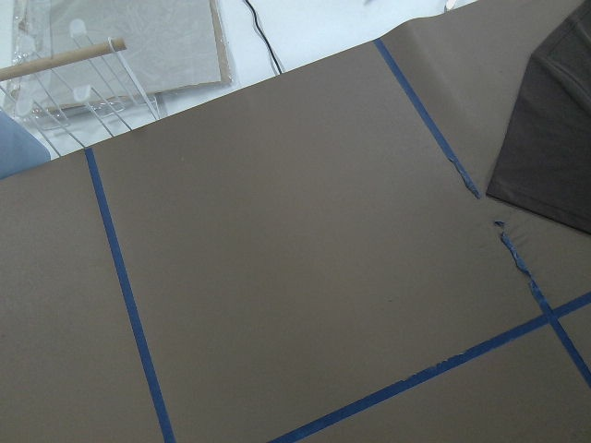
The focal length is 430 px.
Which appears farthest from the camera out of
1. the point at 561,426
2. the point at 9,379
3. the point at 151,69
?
the point at 151,69

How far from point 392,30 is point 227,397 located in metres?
0.499

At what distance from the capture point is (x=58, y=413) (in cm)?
43.2

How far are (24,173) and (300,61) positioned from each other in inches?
17.04

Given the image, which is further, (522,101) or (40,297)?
(522,101)

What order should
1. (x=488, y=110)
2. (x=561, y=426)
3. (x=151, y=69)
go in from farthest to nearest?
(x=151, y=69), (x=488, y=110), (x=561, y=426)

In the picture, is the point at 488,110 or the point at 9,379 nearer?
the point at 9,379

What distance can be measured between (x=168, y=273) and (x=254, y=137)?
0.194 metres

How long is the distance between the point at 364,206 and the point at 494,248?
0.149m

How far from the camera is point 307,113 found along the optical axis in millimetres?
541

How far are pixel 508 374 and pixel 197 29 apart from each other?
672 mm

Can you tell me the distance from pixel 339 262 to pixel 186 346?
185mm

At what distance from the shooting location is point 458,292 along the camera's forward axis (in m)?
0.458

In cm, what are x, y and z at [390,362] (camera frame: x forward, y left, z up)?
(43.6, -9.6, -14.1)

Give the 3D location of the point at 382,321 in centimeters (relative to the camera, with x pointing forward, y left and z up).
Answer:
(45.0, -9.1, -10.2)

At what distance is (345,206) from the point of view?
496 millimetres

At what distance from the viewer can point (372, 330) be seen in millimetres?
448

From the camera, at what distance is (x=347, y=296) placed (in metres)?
0.461

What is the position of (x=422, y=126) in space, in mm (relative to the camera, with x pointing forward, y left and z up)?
(528, -155, 120)

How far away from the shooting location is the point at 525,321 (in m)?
0.445

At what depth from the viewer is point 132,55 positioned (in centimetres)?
70.5

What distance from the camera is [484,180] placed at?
0.501 metres

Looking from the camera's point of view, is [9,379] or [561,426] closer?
[561,426]
